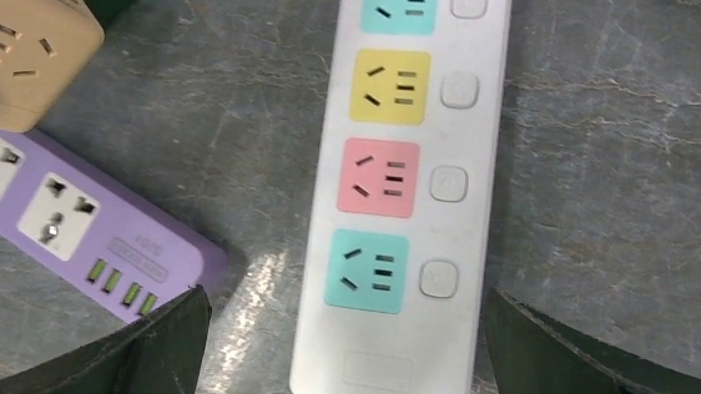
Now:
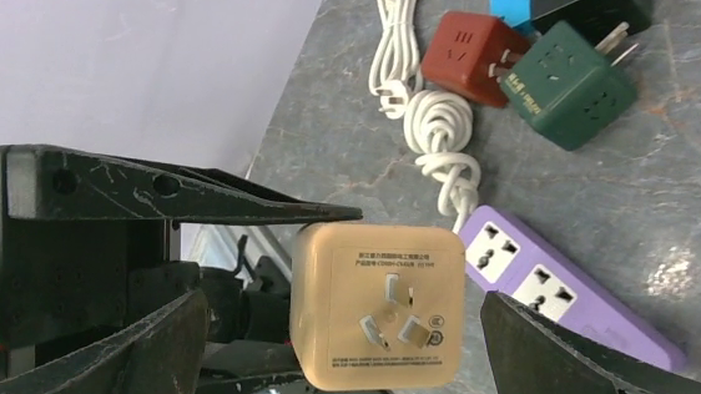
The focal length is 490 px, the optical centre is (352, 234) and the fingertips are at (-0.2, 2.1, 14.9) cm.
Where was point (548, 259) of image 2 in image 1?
[64, 167]
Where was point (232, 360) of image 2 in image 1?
out of view
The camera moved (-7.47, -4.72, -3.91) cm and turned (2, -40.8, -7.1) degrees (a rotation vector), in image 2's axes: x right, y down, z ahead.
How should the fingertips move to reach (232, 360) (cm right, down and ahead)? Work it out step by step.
In image 1: out of view, so can't triangulate
Depth by eye ≈ 19.7 cm
Right of the camera = (x - centre x) × depth / focal length = (232 - 352) × 19.7 / 490 = -4.8 cm
Down from the camera = (y - centre y) × depth / focal length = (360 - 234) × 19.7 / 490 = 5.1 cm
From the fingertips = (right, down, depth) - fingertips = (-4.8, 5.1, 19.7) - (-0.2, 2.1, 14.9) = (-4.6, 3.0, 4.8) cm
Would closing now pinch that exact spot? no
